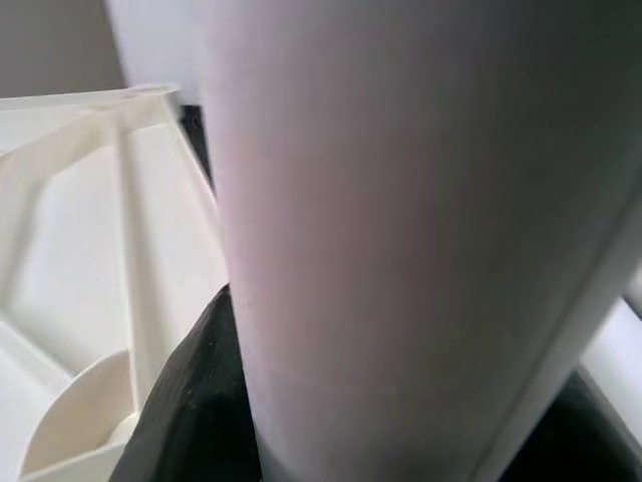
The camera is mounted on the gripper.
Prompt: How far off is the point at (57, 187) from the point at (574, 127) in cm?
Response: 33.1 cm

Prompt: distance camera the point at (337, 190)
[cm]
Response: 5.0 cm

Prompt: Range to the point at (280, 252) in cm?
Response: 5.7 cm

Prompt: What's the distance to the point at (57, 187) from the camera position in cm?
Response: 29.4 cm

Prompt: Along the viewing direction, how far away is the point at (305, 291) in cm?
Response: 5.7 cm

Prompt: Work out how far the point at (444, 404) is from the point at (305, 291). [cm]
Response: 2.8 cm

